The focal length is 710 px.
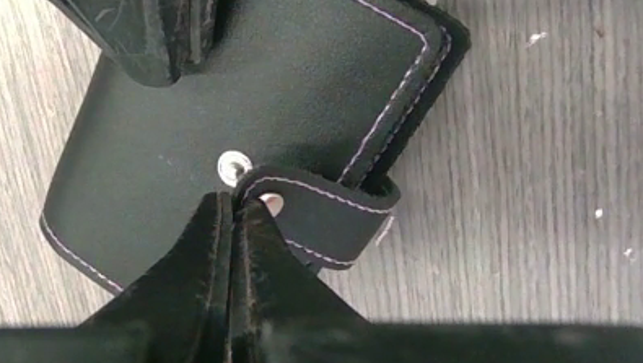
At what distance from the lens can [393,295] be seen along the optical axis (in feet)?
0.641

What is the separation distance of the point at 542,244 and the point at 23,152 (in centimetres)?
14.9

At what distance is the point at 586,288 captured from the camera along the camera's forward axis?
181mm

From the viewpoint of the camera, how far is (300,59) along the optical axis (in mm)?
149

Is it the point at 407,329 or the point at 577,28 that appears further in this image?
the point at 577,28

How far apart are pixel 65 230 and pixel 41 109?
0.131ft

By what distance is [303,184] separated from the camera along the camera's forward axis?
15.0 centimetres

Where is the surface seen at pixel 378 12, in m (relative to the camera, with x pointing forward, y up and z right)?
(0.143, 0.035, 0.011)

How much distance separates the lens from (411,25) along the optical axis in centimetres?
14.4

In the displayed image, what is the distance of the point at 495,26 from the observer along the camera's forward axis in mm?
161

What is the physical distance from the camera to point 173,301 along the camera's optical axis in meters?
0.088

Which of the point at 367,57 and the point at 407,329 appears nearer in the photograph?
the point at 407,329

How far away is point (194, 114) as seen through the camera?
0.160 metres

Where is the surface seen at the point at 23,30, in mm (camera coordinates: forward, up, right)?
(190, 43, -85)

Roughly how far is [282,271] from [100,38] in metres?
0.071

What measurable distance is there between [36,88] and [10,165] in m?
0.029

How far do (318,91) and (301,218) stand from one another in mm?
28

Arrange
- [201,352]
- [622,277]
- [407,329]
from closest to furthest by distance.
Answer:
[407,329] < [201,352] < [622,277]

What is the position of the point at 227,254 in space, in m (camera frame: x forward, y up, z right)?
(0.108, -0.011, -0.015)

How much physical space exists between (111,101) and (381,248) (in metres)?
0.080

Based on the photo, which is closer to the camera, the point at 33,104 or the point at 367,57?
the point at 367,57

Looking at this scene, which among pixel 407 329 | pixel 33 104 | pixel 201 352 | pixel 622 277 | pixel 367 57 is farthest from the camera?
pixel 33 104

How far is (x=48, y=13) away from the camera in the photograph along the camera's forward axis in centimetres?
18.6
